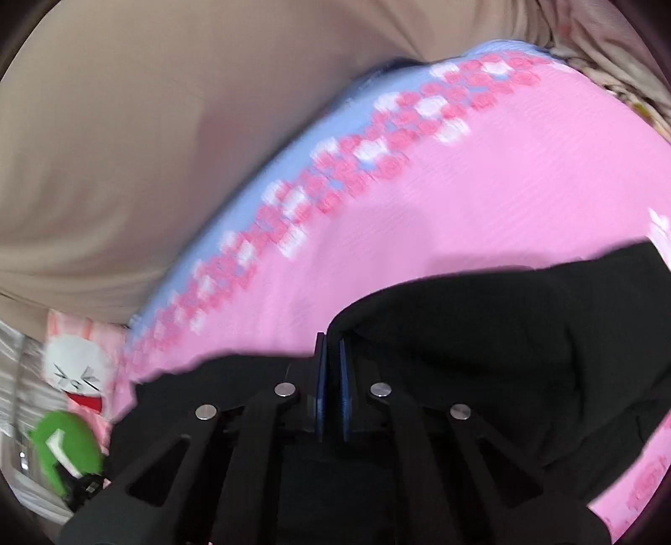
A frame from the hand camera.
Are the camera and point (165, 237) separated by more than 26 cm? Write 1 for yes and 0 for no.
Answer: 1
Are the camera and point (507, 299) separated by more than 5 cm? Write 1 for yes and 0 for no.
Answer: 1
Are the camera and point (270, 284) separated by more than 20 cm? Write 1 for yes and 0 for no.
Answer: 1
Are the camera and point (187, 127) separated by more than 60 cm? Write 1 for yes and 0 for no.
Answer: 0
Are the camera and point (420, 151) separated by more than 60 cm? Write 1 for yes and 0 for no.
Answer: 0
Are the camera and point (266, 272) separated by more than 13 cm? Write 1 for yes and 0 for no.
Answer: 1
